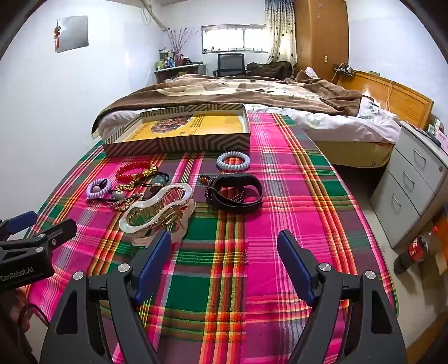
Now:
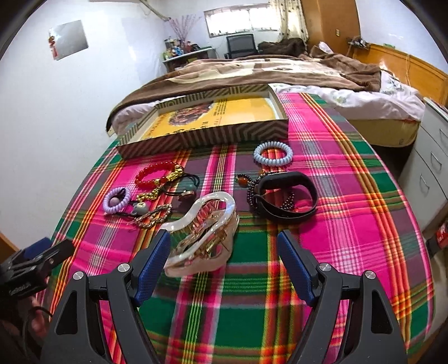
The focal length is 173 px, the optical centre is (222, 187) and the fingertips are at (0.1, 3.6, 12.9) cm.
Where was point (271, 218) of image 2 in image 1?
[222, 208]
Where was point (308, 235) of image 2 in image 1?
[252, 223]
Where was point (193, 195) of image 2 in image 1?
[162, 188]
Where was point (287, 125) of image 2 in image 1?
[249, 139]
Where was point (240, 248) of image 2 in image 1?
[194, 228]
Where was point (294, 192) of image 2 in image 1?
[245, 190]
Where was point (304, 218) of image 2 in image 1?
[249, 208]
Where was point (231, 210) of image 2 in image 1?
[188, 196]
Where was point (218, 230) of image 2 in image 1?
[176, 208]
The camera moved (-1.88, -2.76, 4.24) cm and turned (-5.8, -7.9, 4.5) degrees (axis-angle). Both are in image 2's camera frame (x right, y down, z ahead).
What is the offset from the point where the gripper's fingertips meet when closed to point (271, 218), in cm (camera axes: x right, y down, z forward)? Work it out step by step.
Same point in image 1: (222, 208)
Lens distortion: too large to triangulate
Estimated depth ≈ 15.4 cm
Right of the camera ≈ 4.5 cm
Down from the camera ≈ 2.9 cm
From the fingertips = (right, down, depth) - fingertips = (4.5, 2.9, 15.4) - (0.1, 3.6, 12.9) = (4.4, -0.7, 2.5) cm
Would the fingertips close on that exact spot? no
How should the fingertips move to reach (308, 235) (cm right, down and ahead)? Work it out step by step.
Same point in image 1: (252, 223)
Lens distortion: too large to triangulate
Estimated depth ≈ 14.5 cm
Right of the camera ≈ 8.1 cm
Down from the camera ≈ 4.5 cm
From the fingertips = (right, down, depth) - fingertips = (8.1, 4.5, 14.5) - (0.1, 3.6, 12.9) = (8.0, 0.9, 1.6) cm
Would the fingertips close on that exact spot? no
